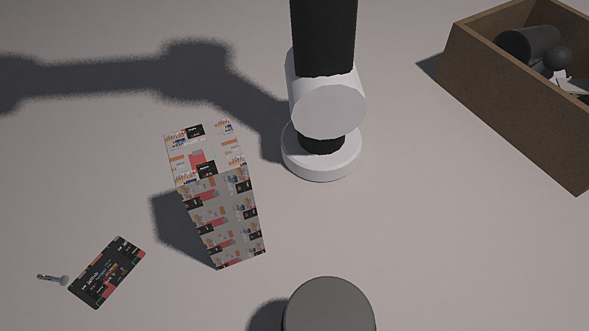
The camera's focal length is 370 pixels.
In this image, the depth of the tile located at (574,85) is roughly 0.562m.
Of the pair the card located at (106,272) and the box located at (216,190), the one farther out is the card.
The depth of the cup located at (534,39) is 0.578m.
